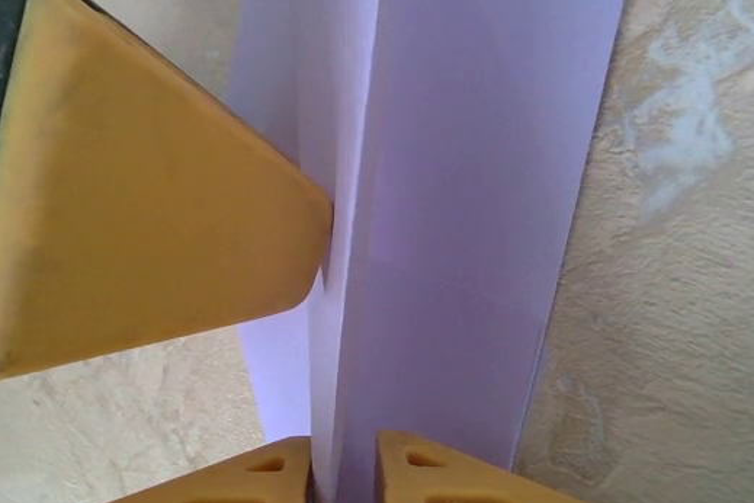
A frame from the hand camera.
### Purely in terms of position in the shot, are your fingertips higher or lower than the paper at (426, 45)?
lower

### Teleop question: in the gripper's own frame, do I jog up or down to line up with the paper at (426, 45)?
up

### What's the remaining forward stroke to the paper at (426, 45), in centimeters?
3.8

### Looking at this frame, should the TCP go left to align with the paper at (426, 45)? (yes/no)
no

